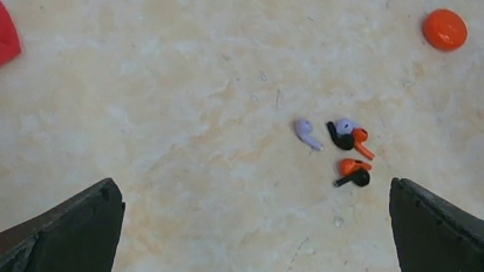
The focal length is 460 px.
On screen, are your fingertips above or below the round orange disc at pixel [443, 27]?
In the picture, the fingertips are below the round orange disc at pixel [443, 27].
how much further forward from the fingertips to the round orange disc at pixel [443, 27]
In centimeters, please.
About 32.1cm, forward only.
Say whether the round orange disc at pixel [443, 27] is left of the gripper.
no
